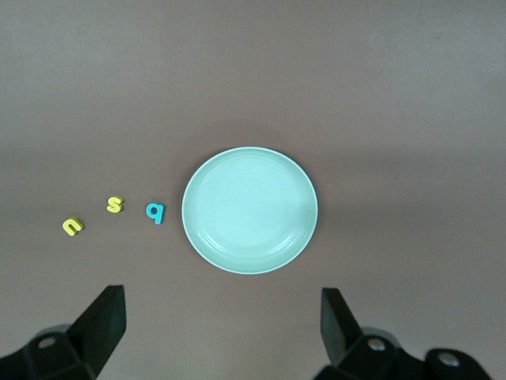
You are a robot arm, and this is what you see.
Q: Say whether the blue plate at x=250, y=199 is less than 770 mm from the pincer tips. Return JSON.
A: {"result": true}
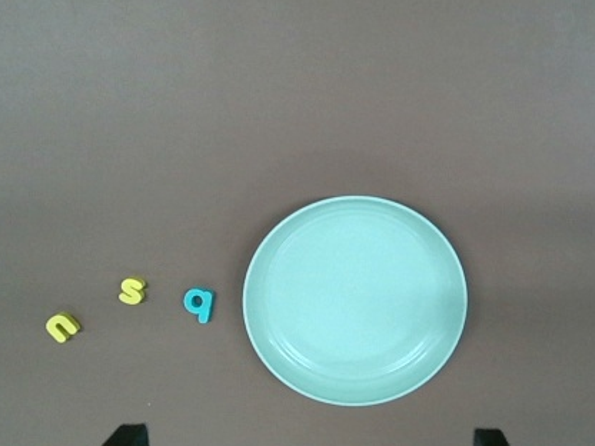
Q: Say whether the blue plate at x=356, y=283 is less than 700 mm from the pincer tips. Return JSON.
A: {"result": true}
